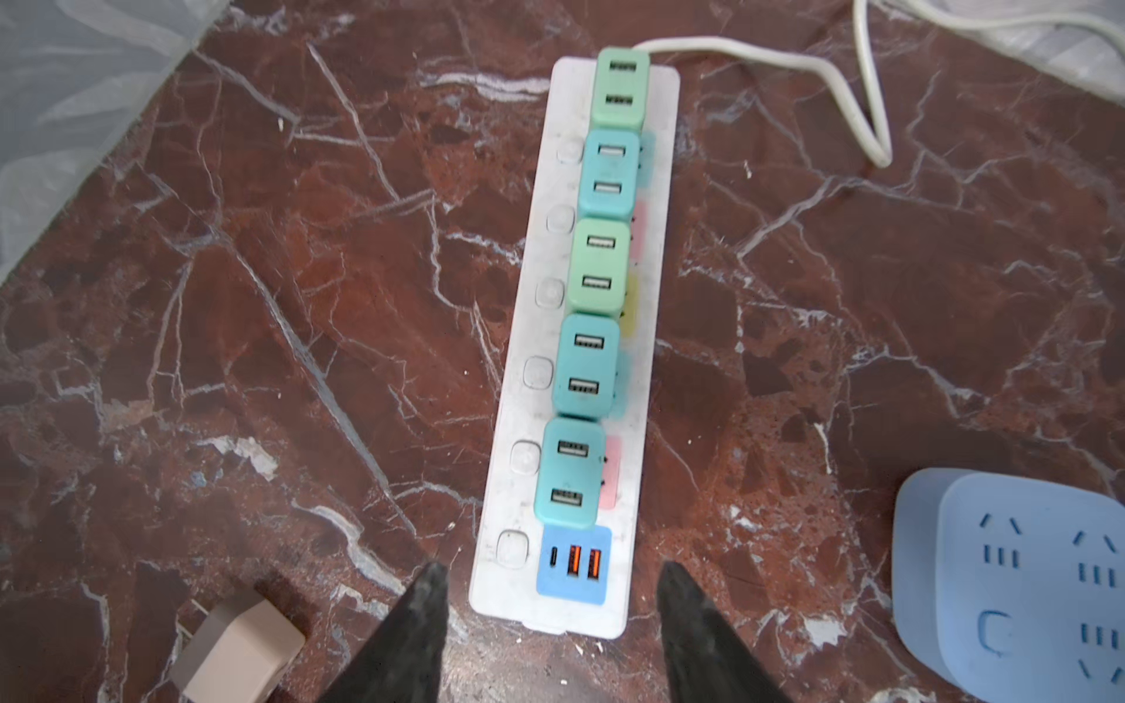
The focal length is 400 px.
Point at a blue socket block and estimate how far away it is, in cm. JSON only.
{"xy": [572, 577], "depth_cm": 19.6}
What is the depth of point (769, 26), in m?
0.280
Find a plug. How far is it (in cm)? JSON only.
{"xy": [568, 489], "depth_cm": 16.0}
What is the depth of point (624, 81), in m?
0.189
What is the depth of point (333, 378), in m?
0.250
